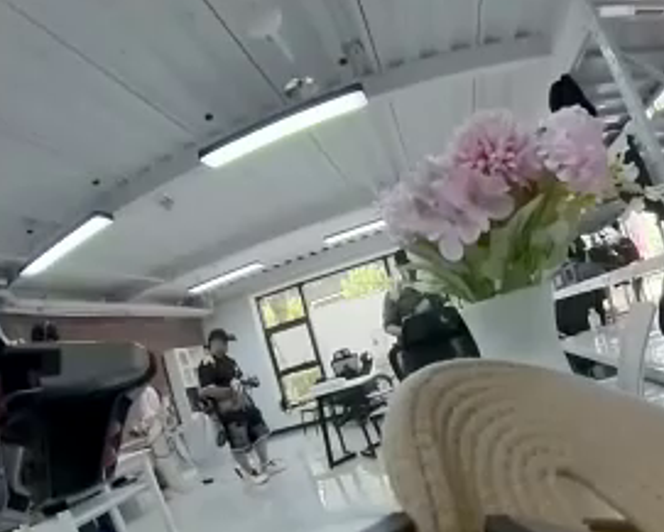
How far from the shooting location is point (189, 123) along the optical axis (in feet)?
8.888

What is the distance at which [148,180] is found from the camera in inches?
121.03

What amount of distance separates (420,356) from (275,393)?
3.742 metres

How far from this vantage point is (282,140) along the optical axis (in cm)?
320.2

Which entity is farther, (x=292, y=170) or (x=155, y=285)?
(x=155, y=285)

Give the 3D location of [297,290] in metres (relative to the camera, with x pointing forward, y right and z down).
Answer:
(5.067, -0.460, 0.318)

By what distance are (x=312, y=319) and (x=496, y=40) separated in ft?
12.302

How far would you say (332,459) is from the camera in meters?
3.213

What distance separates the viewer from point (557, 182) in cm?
17.7

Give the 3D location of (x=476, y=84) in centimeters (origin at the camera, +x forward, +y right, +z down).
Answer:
(280.4, 108.6, -153.2)

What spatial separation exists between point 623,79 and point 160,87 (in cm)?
244.4

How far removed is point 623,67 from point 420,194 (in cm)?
113.4

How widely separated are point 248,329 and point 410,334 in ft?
12.863

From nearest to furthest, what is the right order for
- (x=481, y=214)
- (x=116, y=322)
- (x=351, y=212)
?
(x=481, y=214), (x=351, y=212), (x=116, y=322)

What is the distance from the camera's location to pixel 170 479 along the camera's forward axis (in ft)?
12.540

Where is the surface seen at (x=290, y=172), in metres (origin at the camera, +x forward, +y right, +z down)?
(3.738, -0.416, -0.899)

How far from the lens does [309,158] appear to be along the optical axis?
3557mm

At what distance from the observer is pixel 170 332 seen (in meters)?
5.375

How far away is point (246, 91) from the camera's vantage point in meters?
2.544

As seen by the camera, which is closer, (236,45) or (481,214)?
(481,214)

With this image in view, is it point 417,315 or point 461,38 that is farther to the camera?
point 461,38

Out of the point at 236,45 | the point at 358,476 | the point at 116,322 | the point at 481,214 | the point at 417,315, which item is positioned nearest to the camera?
the point at 481,214

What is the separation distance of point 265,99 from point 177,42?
0.762 m
